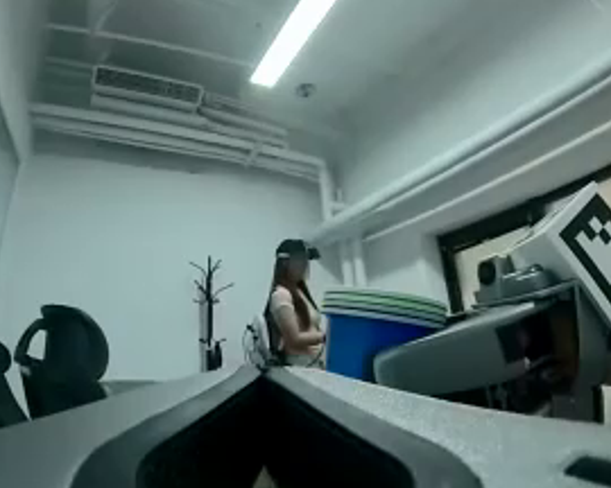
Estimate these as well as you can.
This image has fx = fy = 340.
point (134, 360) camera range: 2.50m
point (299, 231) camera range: 3.81m
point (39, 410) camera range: 0.73m
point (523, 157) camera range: 2.15m
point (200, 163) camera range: 3.36m
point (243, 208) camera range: 3.49m
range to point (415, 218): 3.10m
